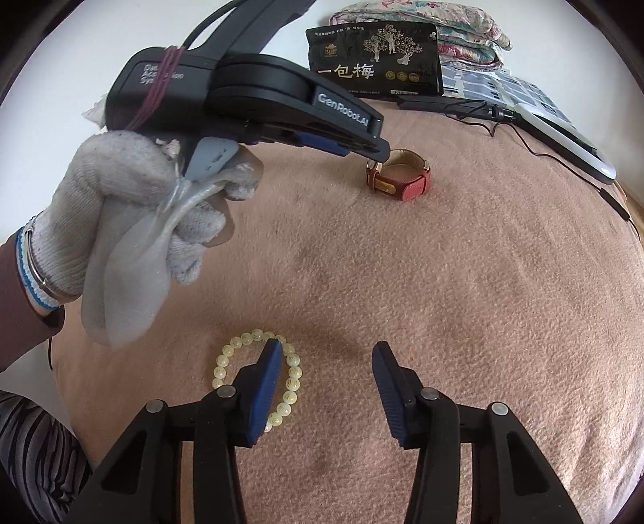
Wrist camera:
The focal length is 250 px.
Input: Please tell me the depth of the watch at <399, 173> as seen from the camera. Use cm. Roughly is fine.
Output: 21
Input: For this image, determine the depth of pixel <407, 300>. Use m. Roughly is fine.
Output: 0.15
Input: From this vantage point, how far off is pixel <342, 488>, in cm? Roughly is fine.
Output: 9
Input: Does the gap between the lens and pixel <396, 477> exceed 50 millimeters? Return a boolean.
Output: True
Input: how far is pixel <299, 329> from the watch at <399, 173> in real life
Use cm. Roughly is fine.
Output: 17
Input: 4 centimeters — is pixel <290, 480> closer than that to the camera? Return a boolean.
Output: False
